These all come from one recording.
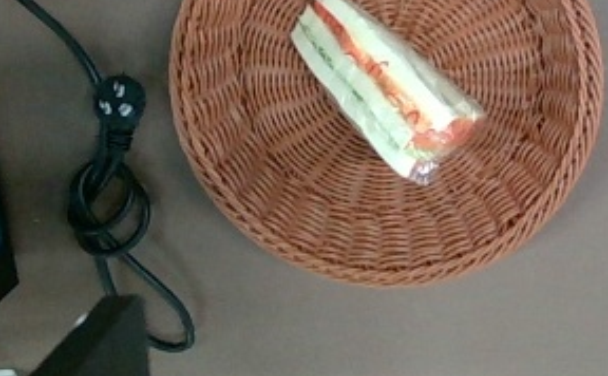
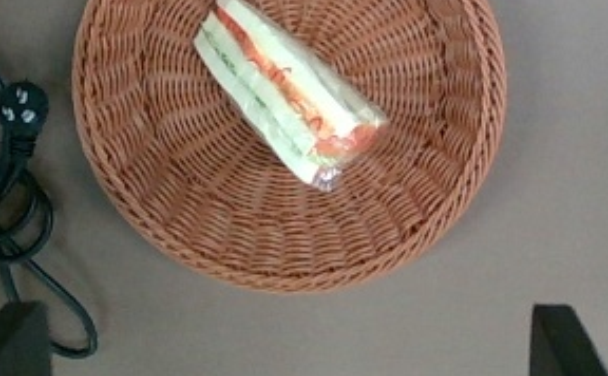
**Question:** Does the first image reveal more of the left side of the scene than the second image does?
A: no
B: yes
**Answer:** B

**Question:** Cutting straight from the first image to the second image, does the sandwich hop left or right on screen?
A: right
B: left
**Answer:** B

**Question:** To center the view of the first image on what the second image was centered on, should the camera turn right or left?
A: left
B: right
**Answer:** B

